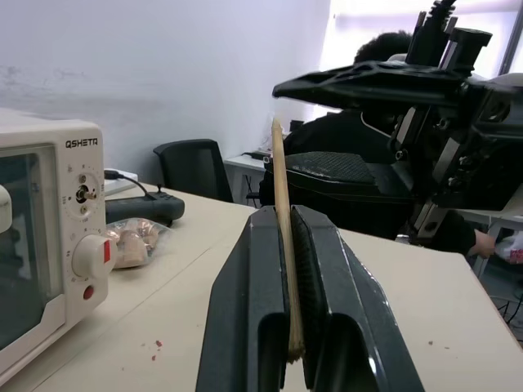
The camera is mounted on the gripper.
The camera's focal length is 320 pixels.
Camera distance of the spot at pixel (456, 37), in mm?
130 mm

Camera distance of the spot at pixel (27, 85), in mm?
693 mm

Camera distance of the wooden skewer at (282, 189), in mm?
104 mm

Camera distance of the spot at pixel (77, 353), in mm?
280 mm

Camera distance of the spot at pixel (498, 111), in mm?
120 mm

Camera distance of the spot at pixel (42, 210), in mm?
244 mm

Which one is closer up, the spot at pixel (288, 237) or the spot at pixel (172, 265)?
the spot at pixel (288, 237)

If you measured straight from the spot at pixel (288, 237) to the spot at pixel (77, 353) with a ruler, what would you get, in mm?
283 mm

